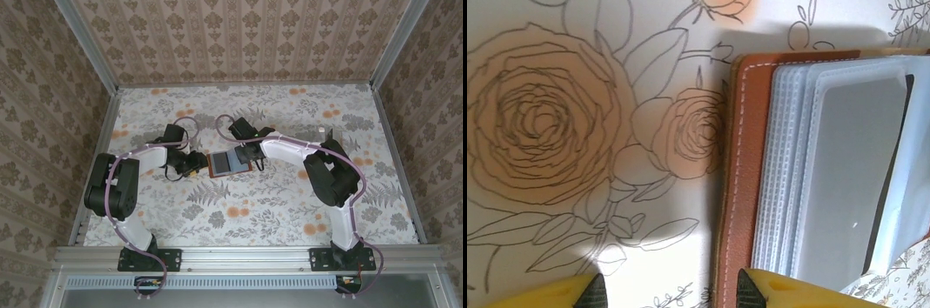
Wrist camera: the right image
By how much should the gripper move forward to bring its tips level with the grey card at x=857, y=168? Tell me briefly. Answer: That'd be 3cm.
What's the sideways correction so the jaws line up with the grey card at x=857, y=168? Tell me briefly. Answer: Approximately 6cm right.
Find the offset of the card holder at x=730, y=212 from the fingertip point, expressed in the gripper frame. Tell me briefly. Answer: 2cm right, 1cm up and 2cm forward, relative to the hand.
